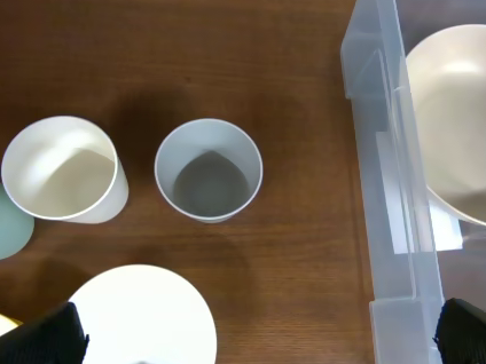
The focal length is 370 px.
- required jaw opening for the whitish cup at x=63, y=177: 81mm.
